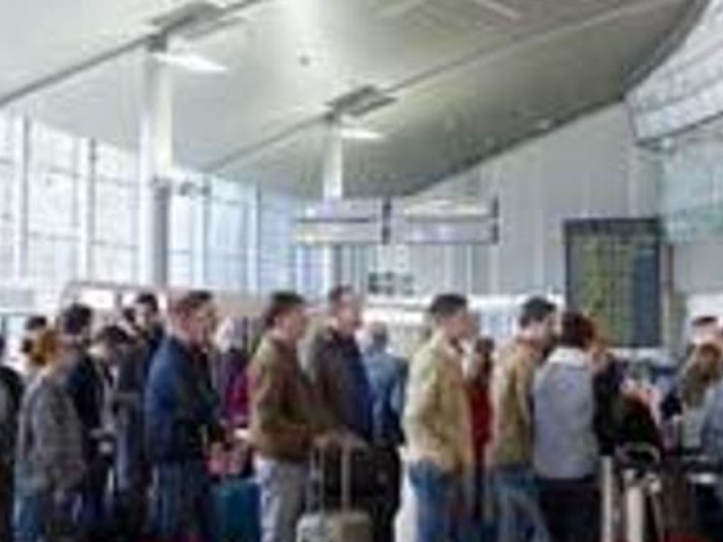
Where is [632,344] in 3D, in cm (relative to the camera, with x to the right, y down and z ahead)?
(392, 106, 2753)

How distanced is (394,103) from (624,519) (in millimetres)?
23506

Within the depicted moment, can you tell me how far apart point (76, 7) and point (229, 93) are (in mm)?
7287

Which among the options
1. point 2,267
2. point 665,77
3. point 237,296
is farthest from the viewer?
point 665,77

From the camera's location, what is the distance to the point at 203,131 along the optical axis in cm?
2939

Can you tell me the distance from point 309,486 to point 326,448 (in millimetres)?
214

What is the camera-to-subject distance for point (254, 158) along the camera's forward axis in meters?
32.8

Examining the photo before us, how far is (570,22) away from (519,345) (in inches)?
867

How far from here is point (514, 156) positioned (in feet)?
151

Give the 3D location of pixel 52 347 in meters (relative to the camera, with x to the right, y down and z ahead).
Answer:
(-1.49, 0.37, 9.42)

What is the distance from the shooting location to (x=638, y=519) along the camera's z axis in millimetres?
9495

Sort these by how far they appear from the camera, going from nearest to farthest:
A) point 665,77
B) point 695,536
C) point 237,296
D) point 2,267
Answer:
point 695,536 → point 237,296 → point 2,267 → point 665,77

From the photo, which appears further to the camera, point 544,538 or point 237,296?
point 237,296

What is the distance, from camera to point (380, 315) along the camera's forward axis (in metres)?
23.6

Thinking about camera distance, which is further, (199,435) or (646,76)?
(646,76)

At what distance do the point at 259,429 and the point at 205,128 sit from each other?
2051 cm

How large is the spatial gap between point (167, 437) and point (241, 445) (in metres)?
1.06

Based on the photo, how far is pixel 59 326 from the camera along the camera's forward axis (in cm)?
969

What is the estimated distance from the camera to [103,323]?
38.5ft

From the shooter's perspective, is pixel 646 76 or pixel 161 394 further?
pixel 646 76

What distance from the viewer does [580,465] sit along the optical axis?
8.78 metres

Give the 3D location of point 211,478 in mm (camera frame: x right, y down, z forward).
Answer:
(-749, 1040, 9719)

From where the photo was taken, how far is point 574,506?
8.92 metres
